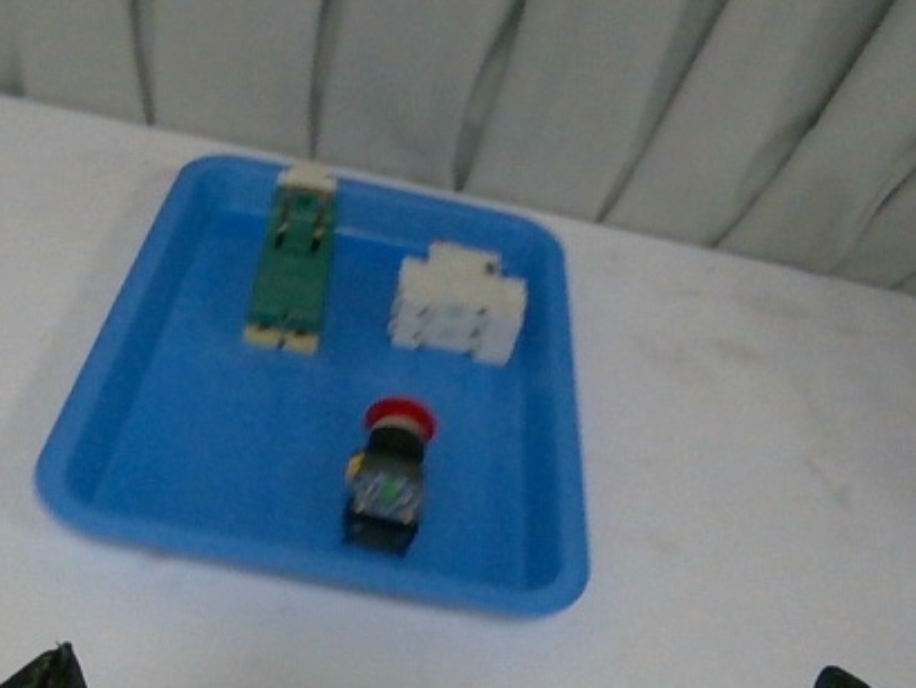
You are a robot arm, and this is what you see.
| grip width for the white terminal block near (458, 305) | 7.4 cm. |
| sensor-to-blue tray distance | 46.4 cm. |
